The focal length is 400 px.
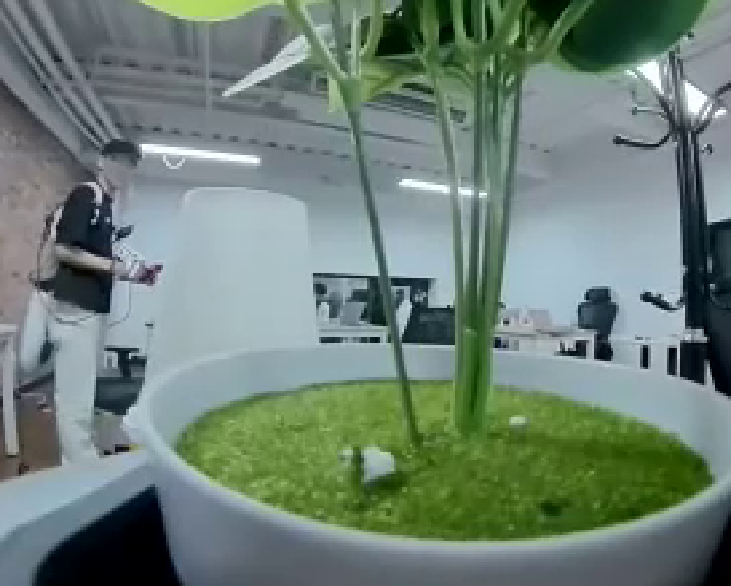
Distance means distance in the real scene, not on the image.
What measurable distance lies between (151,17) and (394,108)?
2004mm

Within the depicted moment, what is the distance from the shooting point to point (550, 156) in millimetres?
4595

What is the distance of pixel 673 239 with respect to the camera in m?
3.209

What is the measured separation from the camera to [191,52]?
292.8 centimetres

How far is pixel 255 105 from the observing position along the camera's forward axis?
10.867 ft

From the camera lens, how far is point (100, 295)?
1.835m

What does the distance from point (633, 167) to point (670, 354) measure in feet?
7.207

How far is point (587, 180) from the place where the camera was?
4159mm

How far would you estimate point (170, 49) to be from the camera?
9.474ft

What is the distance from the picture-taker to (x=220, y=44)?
2.820 meters

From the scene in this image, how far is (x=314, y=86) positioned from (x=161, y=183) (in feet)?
8.688

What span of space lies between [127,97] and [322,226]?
2.748 m

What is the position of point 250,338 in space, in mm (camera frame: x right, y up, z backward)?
(-83, -33, -295)

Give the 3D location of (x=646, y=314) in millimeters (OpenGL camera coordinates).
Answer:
(2839, -280, -3547)

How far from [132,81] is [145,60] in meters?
0.231

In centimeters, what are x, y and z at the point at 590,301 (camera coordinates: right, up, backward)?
(255.7, -13.5, -420.8)

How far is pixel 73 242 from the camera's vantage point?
1.703m
